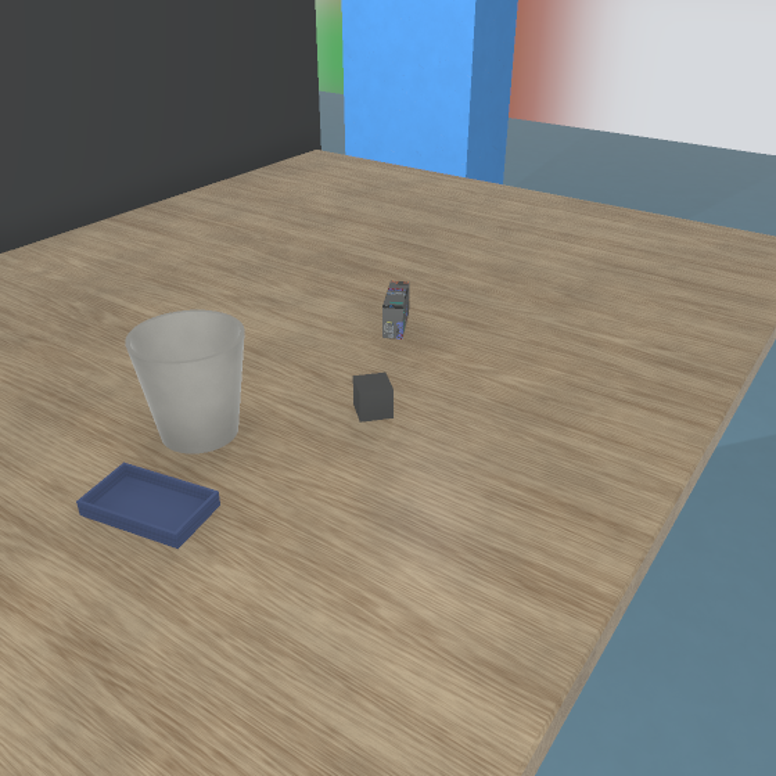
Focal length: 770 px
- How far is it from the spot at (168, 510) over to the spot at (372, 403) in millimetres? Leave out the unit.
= 162
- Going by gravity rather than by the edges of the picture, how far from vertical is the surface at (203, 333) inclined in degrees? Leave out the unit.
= 9
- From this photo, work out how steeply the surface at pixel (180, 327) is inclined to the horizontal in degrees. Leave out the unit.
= 81
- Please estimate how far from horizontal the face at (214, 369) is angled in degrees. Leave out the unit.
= 81
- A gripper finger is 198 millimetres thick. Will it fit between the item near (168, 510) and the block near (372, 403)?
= no
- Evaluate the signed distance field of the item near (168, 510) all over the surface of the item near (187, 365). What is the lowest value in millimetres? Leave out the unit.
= 34
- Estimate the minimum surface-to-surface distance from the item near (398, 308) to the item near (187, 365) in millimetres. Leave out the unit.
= 161
